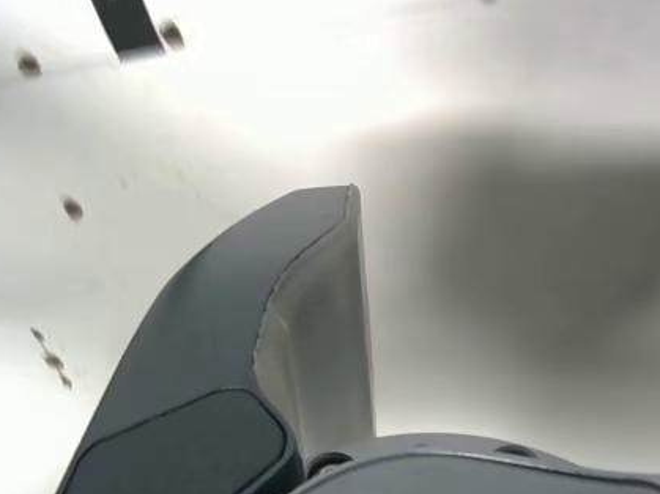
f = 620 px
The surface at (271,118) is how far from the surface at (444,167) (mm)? 68
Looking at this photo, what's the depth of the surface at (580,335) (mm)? 264
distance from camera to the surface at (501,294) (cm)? 26.0
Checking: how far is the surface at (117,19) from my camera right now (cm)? 22.5
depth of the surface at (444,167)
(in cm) 23.1
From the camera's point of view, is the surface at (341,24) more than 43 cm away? No.
